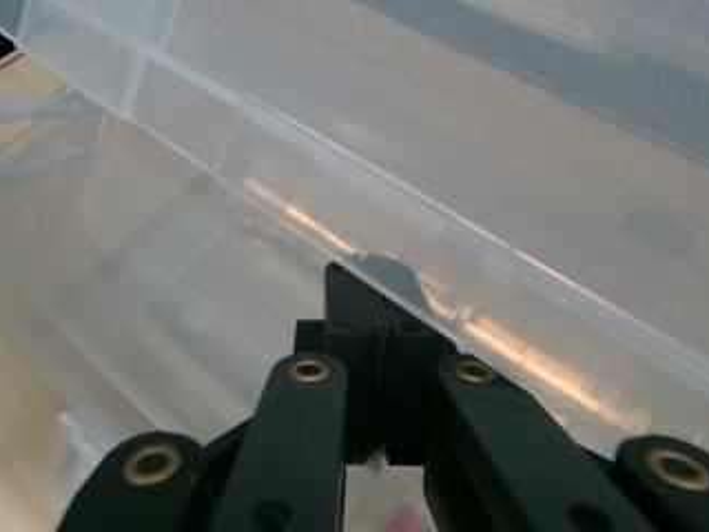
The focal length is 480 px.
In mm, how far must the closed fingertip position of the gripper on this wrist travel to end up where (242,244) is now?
232

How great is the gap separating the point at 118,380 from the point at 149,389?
0.070ft

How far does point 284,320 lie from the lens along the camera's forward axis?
309mm

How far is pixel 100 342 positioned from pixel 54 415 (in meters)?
0.049

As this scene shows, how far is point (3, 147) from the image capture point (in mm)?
369

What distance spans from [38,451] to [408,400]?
0.925 feet

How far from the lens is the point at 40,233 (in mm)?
332

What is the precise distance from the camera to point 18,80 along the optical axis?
0.416m

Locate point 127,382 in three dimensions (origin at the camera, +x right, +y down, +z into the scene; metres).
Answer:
(-0.140, 0.072, 0.288)

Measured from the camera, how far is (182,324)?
1.003ft

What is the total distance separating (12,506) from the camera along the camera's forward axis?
253mm

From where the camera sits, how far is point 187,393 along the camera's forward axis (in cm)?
28.6

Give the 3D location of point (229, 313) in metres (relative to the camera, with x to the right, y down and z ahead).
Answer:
(-0.082, 0.031, 0.311)

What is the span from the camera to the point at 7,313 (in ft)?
0.999

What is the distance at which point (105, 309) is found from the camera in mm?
307

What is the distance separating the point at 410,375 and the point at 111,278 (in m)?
0.294

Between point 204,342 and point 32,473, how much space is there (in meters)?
0.119

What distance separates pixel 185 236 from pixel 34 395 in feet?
0.448

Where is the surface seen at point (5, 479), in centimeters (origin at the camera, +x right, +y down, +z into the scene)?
(-19.8, 12.2, 25.9)
